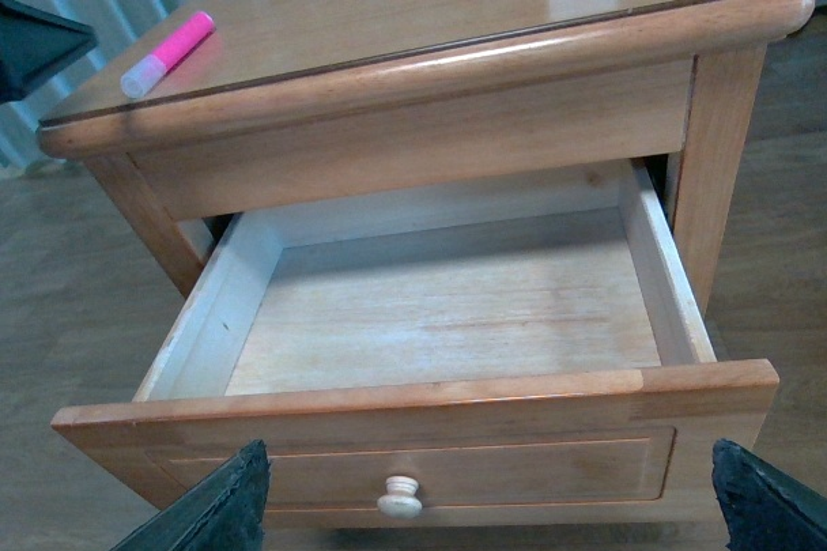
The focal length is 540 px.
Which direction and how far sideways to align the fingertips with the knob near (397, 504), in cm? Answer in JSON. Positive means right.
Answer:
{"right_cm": -2.9}
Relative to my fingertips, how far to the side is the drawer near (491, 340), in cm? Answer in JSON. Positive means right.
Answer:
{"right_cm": 3.4}
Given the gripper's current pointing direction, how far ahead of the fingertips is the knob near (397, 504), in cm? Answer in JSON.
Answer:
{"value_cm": 13.2}
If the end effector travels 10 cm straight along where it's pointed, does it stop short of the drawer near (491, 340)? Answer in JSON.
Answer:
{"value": true}
